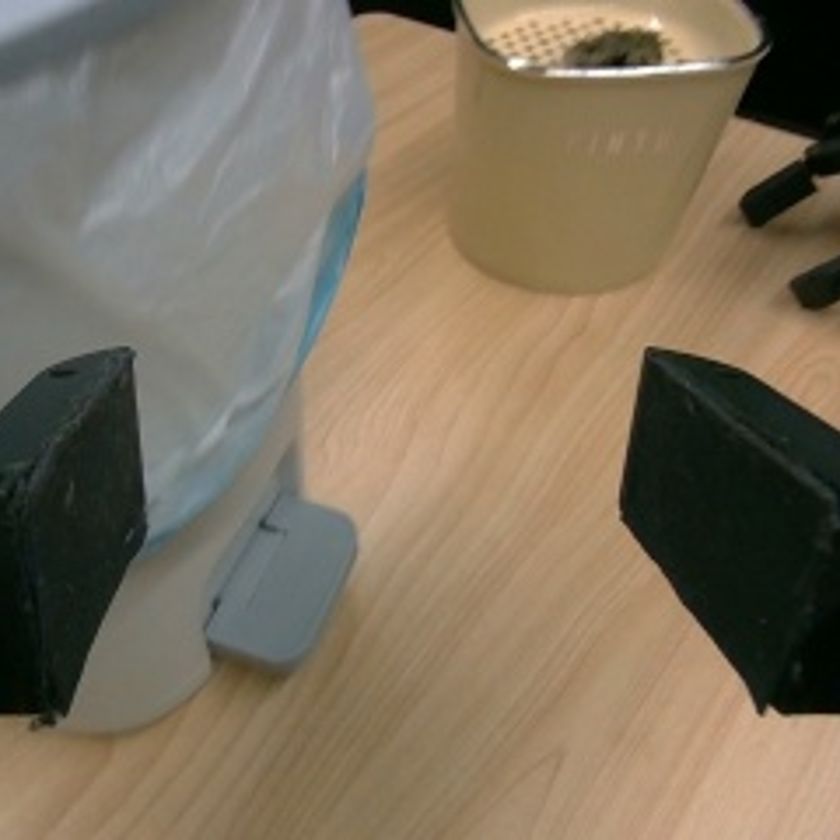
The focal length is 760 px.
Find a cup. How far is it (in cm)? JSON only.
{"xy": [586, 141], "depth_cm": 36.0}
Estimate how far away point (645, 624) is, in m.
0.30
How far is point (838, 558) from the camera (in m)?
0.07
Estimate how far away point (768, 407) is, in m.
0.09
